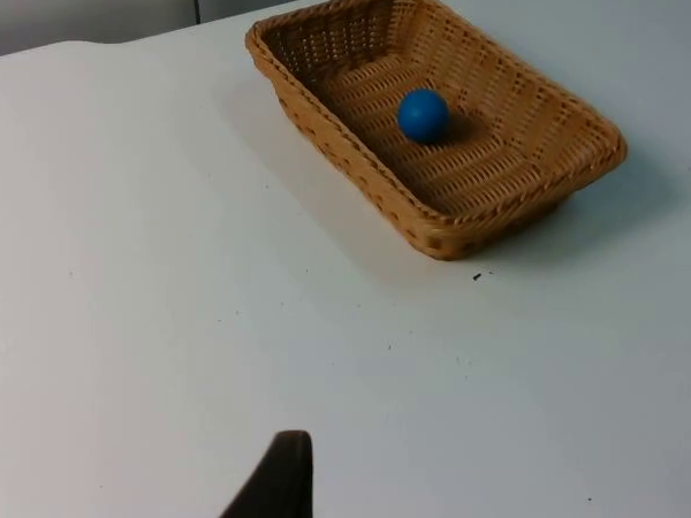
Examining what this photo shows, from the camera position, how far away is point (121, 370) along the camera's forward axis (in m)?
0.453

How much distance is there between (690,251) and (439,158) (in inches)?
8.26

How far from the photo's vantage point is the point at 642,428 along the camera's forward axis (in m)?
0.441

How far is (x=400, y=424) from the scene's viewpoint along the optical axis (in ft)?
1.431

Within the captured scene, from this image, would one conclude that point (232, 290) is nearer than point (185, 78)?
Yes

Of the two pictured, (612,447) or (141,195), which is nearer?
(612,447)

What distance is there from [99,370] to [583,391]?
1.022 feet

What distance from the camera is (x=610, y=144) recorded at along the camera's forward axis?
1.789ft

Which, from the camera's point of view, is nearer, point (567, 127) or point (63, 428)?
point (63, 428)

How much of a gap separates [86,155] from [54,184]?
4.1 cm

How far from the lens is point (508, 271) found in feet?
1.731

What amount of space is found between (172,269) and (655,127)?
1.498 ft

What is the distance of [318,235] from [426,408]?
0.546 ft

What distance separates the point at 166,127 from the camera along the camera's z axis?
0.625m

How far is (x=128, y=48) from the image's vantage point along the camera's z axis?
70.9 centimetres

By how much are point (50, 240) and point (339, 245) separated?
21.3 cm

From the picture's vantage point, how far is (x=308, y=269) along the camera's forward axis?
519mm

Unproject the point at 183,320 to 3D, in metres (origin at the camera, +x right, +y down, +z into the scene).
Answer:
(-0.111, 0.042, 0.483)

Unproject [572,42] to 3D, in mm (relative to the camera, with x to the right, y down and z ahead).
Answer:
(241, -230, 760)

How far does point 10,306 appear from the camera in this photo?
48.2 centimetres

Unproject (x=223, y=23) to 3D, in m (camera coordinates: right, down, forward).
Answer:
(-0.127, -0.246, 0.751)
